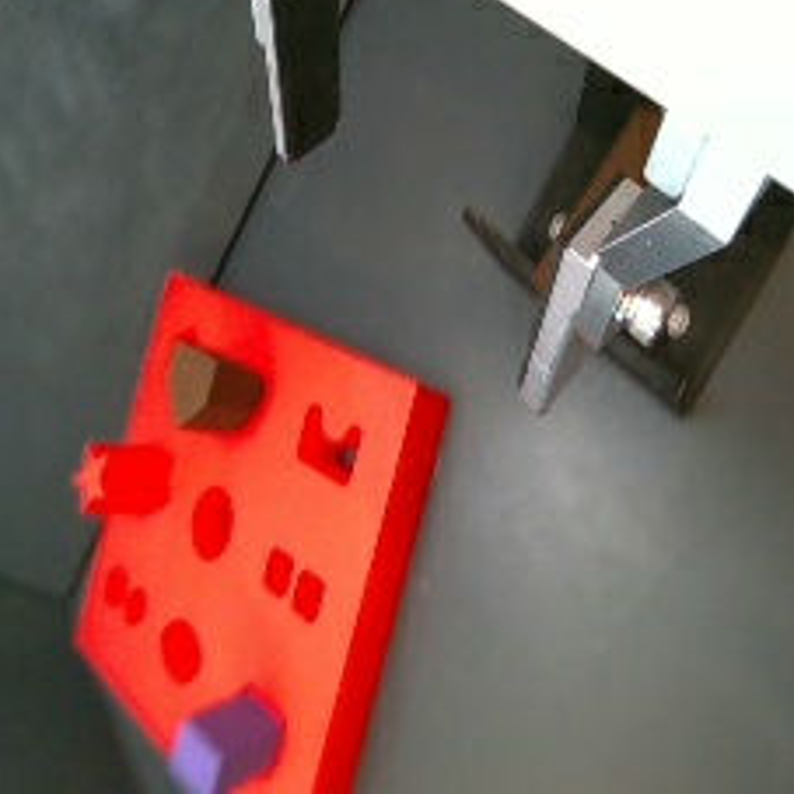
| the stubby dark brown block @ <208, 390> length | 5.7 cm. |
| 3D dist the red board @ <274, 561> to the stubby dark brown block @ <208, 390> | 9.5 cm. |
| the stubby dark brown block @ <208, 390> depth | 32.0 cm. |
